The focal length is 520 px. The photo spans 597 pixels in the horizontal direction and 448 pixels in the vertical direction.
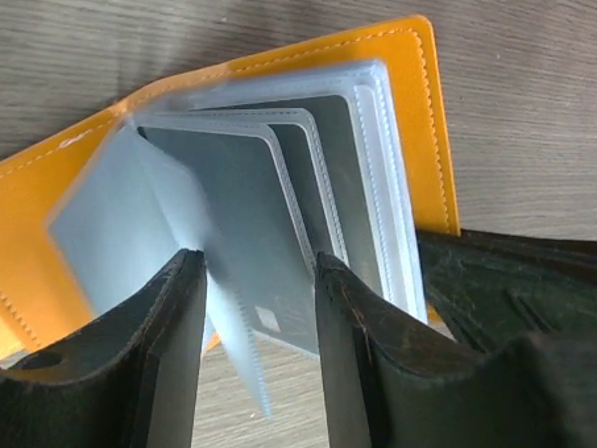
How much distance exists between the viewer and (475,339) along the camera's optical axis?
16.9cm

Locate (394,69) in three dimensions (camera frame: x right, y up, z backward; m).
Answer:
(0.026, 0.042, -0.141)

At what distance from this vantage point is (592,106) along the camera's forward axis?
0.295 m

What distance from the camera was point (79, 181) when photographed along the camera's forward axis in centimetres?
15.4

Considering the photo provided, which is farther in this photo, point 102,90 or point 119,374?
point 102,90

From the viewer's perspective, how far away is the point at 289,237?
153 mm

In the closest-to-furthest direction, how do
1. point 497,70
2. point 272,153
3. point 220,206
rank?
point 272,153, point 220,206, point 497,70

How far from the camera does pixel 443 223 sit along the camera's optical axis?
16.5cm

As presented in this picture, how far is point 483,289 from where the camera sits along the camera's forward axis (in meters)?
0.160

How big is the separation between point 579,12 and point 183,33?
0.677 feet

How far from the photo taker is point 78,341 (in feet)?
0.269

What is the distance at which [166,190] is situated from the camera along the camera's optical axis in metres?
0.165

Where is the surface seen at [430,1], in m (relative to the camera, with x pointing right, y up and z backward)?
(0.053, 0.089, -0.206)

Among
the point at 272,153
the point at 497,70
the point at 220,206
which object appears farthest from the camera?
the point at 497,70

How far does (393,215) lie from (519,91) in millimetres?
146

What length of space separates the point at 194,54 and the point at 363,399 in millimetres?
124

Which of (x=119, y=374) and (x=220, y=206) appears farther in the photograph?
(x=220, y=206)

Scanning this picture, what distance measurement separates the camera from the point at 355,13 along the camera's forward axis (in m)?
0.189

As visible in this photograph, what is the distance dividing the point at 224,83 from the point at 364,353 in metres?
0.101

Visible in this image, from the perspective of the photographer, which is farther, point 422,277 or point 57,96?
point 422,277

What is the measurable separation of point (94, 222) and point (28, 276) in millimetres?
25

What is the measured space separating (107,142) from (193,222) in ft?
0.119

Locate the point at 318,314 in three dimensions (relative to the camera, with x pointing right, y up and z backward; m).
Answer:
(0.005, -0.023, -0.137)
